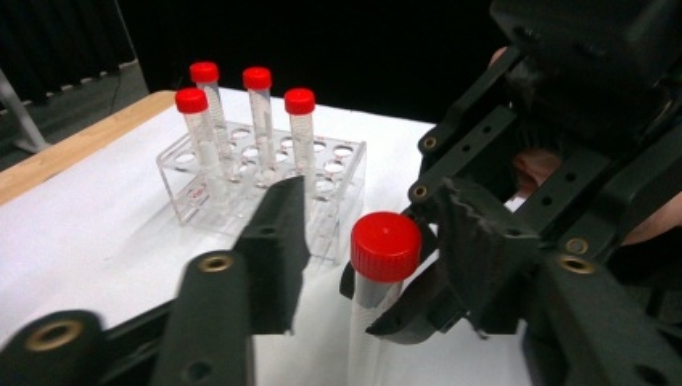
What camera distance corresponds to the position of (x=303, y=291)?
268 mm

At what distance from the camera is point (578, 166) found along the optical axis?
0.106 meters

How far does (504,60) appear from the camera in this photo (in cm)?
13.7

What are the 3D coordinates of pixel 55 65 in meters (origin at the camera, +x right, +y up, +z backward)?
(-1.545, 0.696, -1.876)

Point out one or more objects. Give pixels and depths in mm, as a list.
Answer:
- red screw cap (385, 258): 97 mm

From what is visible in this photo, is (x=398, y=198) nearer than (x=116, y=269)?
No

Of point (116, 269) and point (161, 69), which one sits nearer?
point (116, 269)

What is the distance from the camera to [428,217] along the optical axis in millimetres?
133

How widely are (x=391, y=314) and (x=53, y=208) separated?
37.3cm

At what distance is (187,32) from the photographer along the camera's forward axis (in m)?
1.322

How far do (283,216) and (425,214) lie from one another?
67 millimetres

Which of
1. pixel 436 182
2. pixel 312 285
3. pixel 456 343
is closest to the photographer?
pixel 436 182

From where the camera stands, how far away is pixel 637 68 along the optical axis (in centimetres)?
8.5

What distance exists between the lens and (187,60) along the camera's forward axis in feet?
4.513

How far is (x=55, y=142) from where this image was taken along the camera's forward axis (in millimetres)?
1563

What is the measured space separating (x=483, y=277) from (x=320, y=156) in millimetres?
226

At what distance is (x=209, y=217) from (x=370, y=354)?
0.771 ft

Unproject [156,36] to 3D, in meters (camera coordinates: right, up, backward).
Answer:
(-0.670, 0.574, -1.262)
